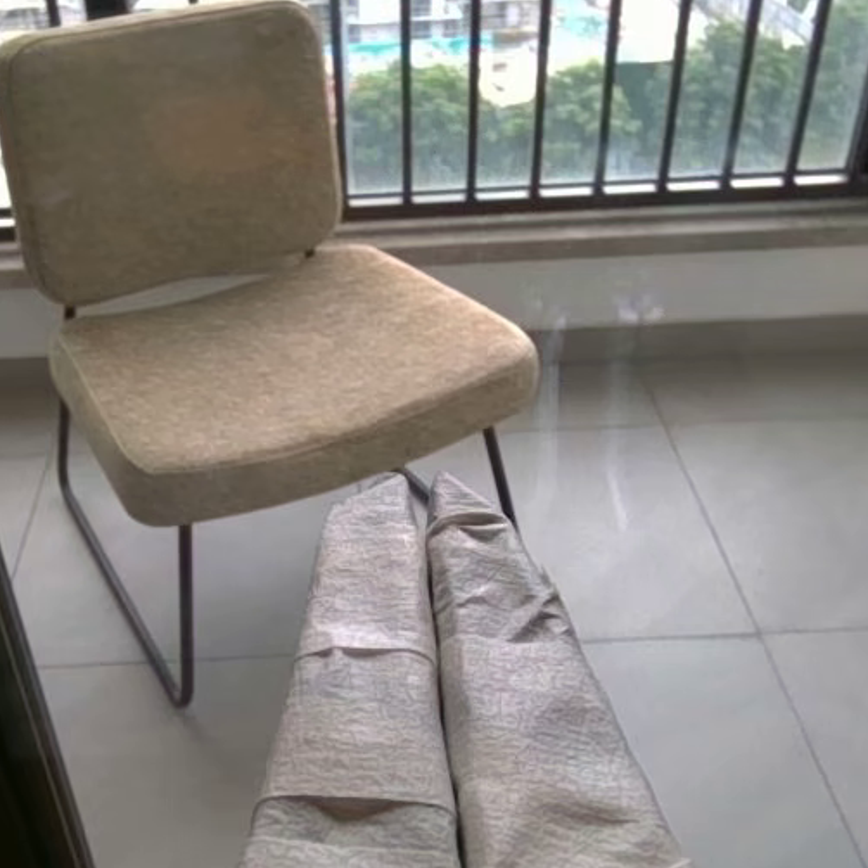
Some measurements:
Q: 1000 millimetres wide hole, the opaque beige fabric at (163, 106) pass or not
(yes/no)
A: Yes
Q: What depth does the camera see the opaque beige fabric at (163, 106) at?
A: 65.8 inches
